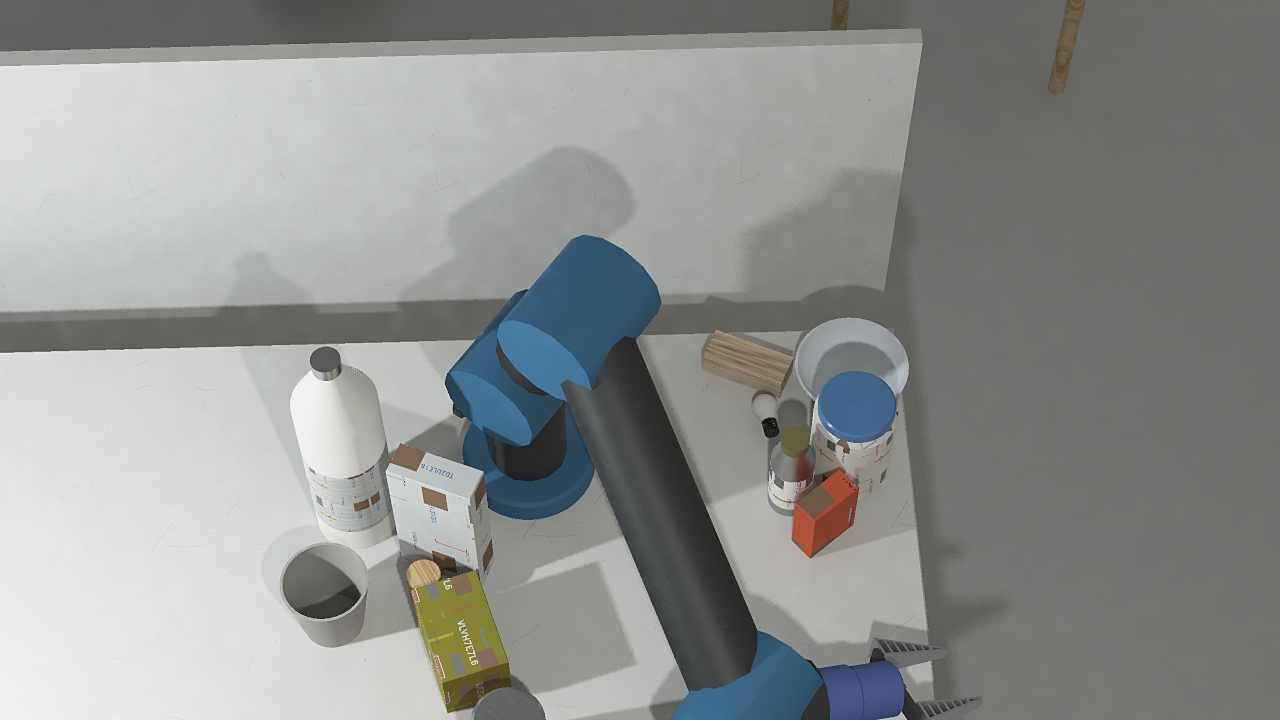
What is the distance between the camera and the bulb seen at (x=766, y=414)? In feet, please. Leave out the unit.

8.4

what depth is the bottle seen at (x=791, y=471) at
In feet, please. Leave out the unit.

8.0

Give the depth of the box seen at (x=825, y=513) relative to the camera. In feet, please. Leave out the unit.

7.9

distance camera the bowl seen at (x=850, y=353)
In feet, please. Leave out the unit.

8.6

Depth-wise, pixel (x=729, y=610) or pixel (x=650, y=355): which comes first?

pixel (x=729, y=610)

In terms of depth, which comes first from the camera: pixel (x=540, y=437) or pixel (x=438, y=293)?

pixel (x=540, y=437)

